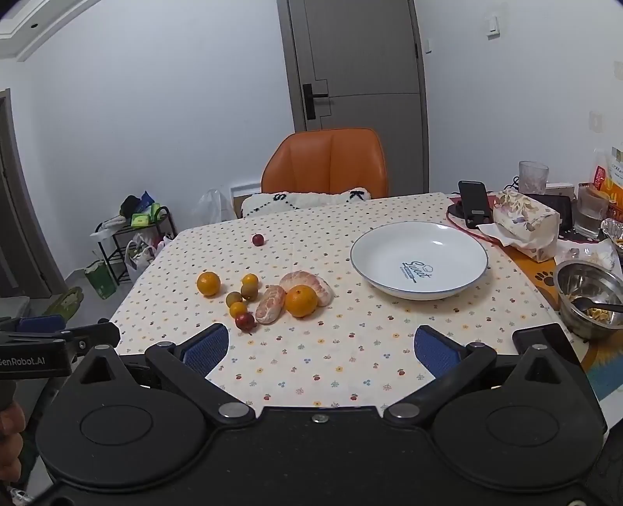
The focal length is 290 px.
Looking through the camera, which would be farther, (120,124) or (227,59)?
(120,124)

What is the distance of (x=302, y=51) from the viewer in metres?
1.455

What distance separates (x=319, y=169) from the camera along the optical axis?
39.90 inches

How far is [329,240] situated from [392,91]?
1.534 metres

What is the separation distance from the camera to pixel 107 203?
181.9 centimetres

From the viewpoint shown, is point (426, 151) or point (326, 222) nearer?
point (326, 222)

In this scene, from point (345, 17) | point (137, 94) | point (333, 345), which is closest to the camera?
point (333, 345)

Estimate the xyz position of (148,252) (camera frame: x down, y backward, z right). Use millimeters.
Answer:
(-32, -1587, -1068)

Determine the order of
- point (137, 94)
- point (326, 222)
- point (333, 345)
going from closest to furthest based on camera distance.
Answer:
point (333, 345), point (326, 222), point (137, 94)

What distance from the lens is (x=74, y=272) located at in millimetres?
2068

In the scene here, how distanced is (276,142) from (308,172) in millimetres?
873

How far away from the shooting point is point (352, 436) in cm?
4.9

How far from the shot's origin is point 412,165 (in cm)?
185.5

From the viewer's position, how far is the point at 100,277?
1.736m

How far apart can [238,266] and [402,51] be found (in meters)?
1.763

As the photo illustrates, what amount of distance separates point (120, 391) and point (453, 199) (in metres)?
0.741

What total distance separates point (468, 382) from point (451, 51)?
1674 millimetres

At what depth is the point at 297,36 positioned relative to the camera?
139.7 centimetres

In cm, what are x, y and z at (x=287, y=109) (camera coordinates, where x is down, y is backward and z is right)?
(-92.6, -164.5, -20.5)

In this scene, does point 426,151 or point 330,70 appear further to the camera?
point 426,151

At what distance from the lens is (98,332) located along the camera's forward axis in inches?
5.87

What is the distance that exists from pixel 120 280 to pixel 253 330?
7.340ft

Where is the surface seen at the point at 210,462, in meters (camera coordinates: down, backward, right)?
(0.036, -0.040, -0.019)
